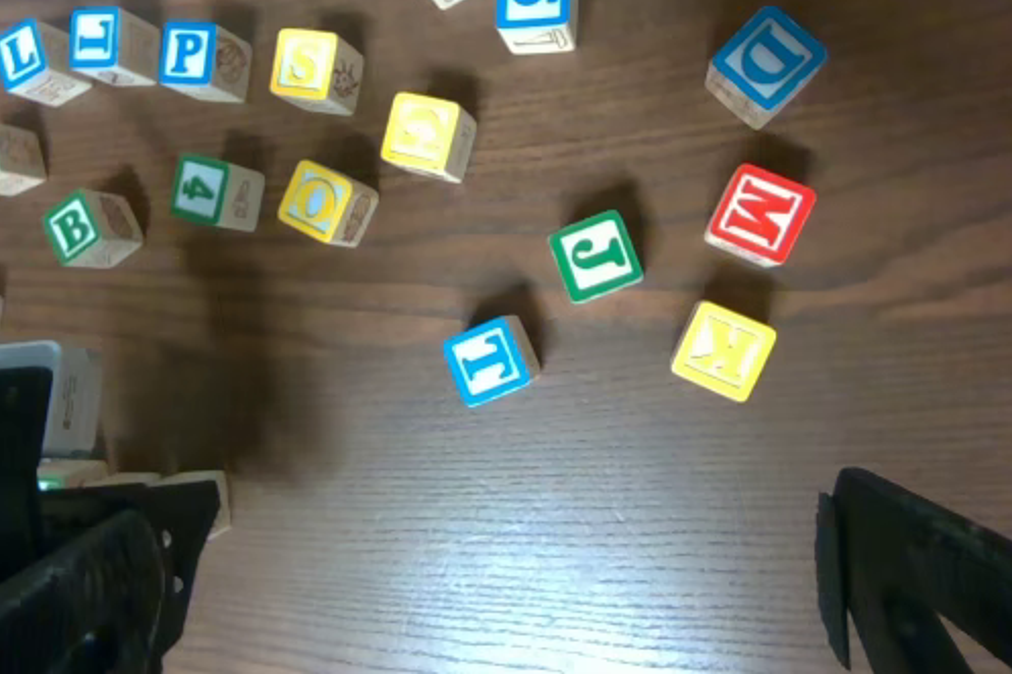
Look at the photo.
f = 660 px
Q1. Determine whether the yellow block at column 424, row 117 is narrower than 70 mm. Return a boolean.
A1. true

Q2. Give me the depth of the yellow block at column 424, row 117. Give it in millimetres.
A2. 282

